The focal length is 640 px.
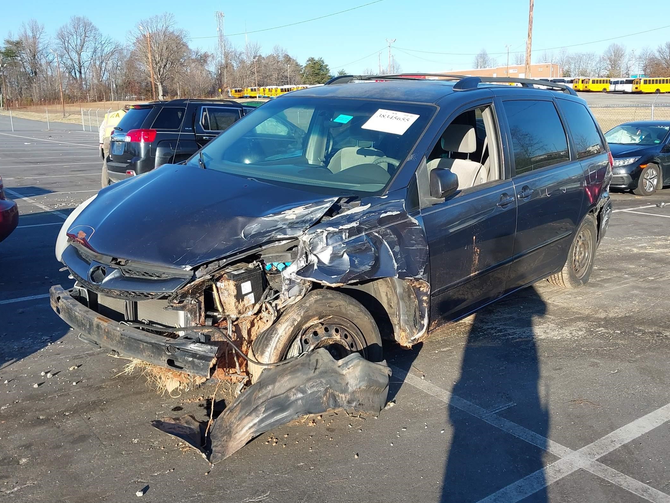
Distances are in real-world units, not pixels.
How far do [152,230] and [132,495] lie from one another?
1405 mm

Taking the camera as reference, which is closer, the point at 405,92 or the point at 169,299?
the point at 169,299

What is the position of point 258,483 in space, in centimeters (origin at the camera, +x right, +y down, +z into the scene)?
(-40, 120, 336)

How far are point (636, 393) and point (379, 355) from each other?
1.87 meters

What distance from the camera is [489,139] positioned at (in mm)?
5052

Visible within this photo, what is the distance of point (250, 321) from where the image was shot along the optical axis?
3678mm

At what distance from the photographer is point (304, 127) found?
5065 millimetres

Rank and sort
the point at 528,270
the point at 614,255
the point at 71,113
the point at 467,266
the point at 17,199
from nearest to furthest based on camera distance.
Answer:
the point at 467,266
the point at 528,270
the point at 614,255
the point at 17,199
the point at 71,113

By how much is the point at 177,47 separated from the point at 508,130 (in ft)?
233

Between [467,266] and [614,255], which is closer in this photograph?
[467,266]

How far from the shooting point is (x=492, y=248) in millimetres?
4850

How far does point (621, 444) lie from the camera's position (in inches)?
148

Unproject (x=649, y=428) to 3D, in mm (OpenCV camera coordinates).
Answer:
(1951, 1100, 3948)

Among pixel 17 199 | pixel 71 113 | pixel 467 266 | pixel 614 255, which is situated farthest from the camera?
pixel 71 113

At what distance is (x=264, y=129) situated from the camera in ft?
17.0

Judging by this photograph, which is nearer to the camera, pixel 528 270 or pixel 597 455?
pixel 597 455

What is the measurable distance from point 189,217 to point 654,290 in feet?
17.8

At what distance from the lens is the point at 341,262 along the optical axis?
12.1ft

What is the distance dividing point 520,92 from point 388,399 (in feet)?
9.50

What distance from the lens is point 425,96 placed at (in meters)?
4.75

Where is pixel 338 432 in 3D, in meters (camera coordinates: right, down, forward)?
(0.02, 1.09, 3.88)

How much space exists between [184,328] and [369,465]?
1.26m

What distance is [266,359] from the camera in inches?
142
